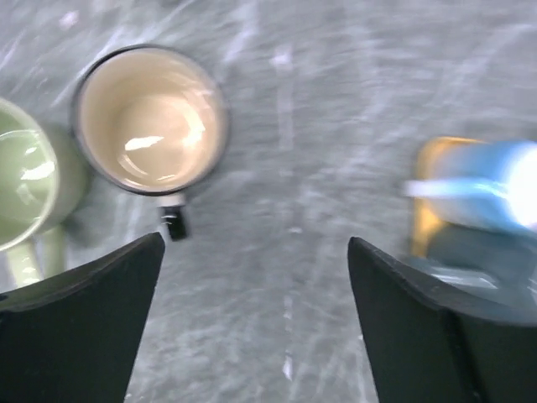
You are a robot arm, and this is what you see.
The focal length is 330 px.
Input: To push the cream mug at 152,117 off the nearer of the photo's left and right edges, which side of it do I poke, left or right?
Output: right
Input: If the gripper shifted slightly left, as seen from its camera, would its distance to the green mug at 25,185 become larger or smaller?
Output: smaller
Input: Sorting detections by x descending, would the cream mug at 152,117 come before or after an object sitting exactly at the image centre?
Output: after
Input: Pulling a blind down over this picture from the top, which disappears first: the cream mug at 152,117 or the green mug at 25,185?
Output: the cream mug
Input: Taking image rows numbered from the top, is the row of the cream mug at 152,117 minus the row of the green mug at 25,185 positive or negative?
Output: negative
Input: Moving the green mug at 25,185 the least distance sideways to touch a side border, which border, right or left, would it touch?
Output: left
